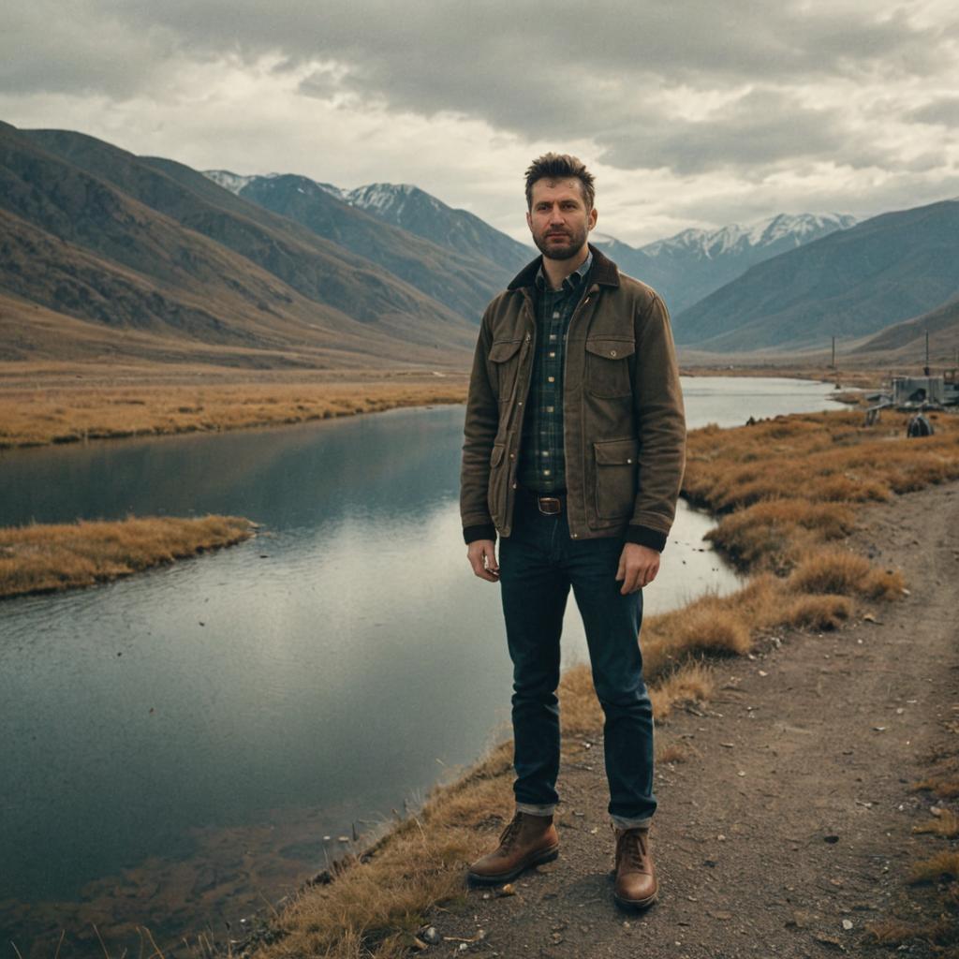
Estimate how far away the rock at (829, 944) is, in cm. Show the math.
Edges: (813, 938), (845, 949)
Physical size ~ 16.0 cm
Size in pixels = sqrt((845 - 813)**2 + (949 - 938)**2) = 34 px
Focal length ~ 820 px
Distance = focal length * physical size / size in pixels = 820 * 16.0 / 34 = 385.9 cm
